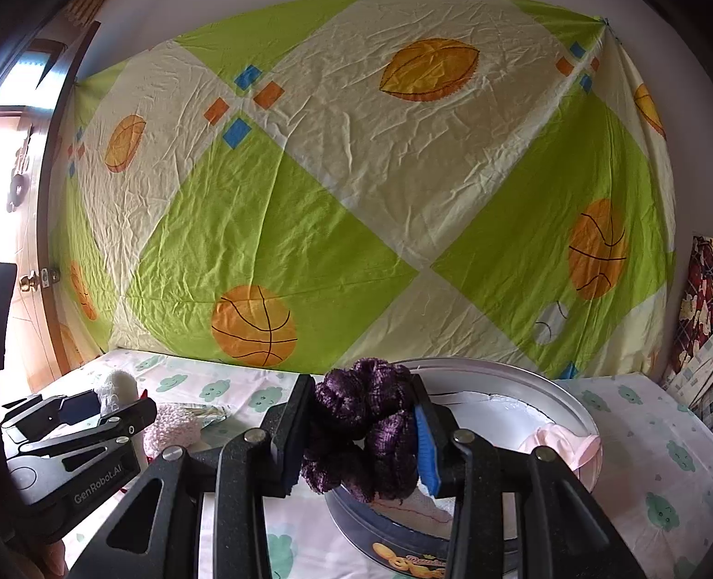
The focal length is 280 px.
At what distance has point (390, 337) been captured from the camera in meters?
0.407

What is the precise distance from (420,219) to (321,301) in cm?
17.3

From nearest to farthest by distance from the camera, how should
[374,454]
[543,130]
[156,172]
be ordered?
[374,454]
[543,130]
[156,172]

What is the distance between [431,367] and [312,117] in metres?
0.369

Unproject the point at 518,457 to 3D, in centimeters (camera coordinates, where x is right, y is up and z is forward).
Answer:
(5.0, -5.1, 6.5)

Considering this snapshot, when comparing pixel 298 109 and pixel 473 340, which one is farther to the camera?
pixel 473 340

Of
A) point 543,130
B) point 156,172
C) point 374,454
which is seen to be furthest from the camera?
point 156,172

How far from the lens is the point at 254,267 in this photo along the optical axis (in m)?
0.375

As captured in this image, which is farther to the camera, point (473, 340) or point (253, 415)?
point (473, 340)

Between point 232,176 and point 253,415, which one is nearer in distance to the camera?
point 253,415

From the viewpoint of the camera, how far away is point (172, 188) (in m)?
0.366

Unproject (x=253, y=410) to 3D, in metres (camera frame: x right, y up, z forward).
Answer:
(-0.141, -0.162, 0.340)

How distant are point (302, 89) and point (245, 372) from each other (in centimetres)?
45.2

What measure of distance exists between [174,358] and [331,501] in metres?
0.456

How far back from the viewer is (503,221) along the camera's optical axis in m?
0.339

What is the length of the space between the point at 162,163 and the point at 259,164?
0.201 m

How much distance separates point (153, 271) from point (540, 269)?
62.8 cm

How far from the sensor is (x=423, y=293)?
1.247 feet

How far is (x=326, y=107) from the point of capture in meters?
0.320

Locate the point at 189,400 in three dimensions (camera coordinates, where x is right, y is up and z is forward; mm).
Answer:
(-252, -163, 346)

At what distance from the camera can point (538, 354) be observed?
0.372 metres

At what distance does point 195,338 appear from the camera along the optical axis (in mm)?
431

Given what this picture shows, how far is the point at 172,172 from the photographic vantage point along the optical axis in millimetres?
361
